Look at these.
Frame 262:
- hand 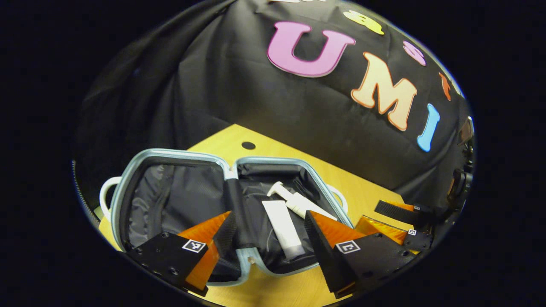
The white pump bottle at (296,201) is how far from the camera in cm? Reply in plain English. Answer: The depth is 27.9 centimeters.
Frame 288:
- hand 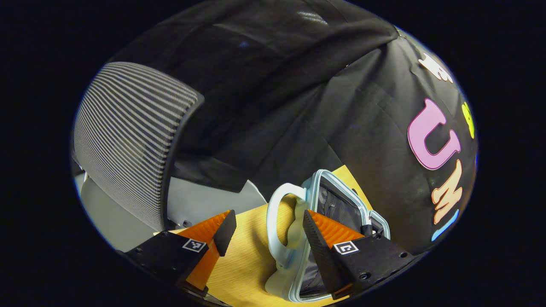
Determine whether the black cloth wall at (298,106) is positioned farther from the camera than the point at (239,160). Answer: No
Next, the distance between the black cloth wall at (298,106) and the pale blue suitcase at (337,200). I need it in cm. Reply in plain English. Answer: I get 53.3 centimeters.
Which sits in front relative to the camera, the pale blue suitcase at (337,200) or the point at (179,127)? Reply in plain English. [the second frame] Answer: That's the point at (179,127).
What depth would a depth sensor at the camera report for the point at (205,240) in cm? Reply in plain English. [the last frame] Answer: 7.2 centimeters.
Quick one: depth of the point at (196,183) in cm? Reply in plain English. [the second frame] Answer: The depth is 84.2 centimeters.
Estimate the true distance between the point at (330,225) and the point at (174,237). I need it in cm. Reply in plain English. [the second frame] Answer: That's roughly 12.7 centimeters.
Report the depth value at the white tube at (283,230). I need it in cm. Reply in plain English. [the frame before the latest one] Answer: That's 22.8 centimeters.
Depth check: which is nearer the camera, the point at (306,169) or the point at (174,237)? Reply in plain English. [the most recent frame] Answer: The point at (174,237).
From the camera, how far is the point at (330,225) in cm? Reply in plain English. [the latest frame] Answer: I'd estimate 9.9 centimeters.
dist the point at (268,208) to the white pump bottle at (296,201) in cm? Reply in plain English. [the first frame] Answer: Around 6.2 centimeters, point to point.
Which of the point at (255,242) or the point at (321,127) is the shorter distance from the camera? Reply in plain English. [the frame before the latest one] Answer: Pretty sure it's the point at (255,242).
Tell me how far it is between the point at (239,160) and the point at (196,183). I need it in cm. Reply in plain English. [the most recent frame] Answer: 38.9 centimeters
